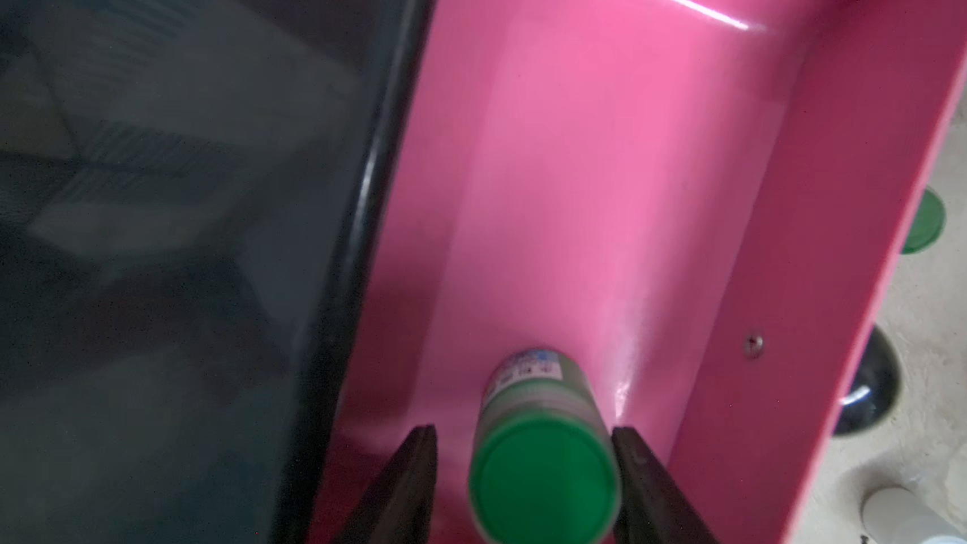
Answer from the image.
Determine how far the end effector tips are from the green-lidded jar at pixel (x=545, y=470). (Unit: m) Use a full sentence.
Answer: The Euclidean distance from the gripper fingertips to the green-lidded jar at pixel (x=545, y=470) is 0.022 metres.
